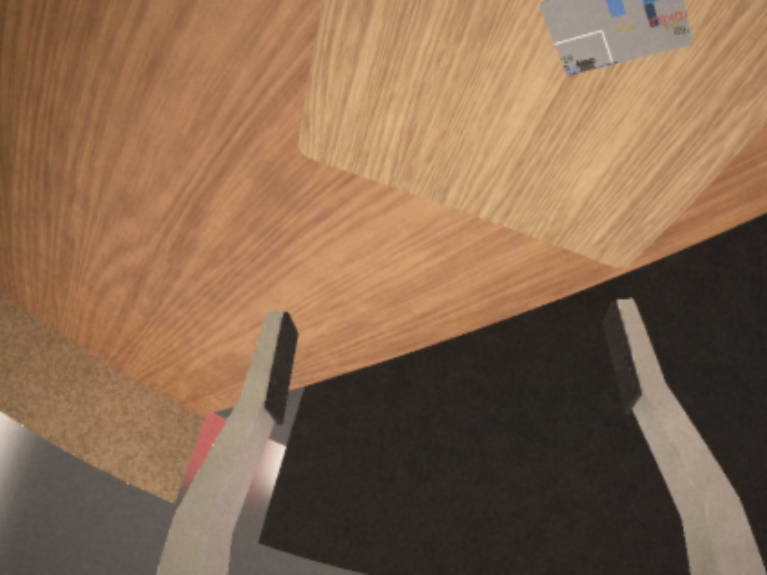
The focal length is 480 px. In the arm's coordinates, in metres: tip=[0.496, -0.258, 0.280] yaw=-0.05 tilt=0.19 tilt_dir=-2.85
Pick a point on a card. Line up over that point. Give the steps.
Card: pixel (619, 20)
Going straight down, the gripper lands at: (501, 17)
Gap right in the image ≈ 0.072 m
Gap up in the image ≈ 0.007 m
Image right, in the arm's axes = (cos(yaw), sin(yaw)) = (cos(-0.05), sin(-0.05)) = (0.999, -0.050)
Image up, in the arm's axes = (-sin(yaw), cos(yaw)) = (0.050, 0.999)
Move = gap right × image right + gap up × image up = 0.072 × (0.999, -0.050) + 0.007 × (0.050, 0.999) = (0.072, 0.003) m
Goal = tip + move = (0.496, -0.258) + (0.072, 0.003) = (0.568, -0.255) m
Length of the move = √(0.072² + 0.003²) = 0.072 m
Already lined up (within 0.02 m)? 0.072 ≥ 0.02, so no
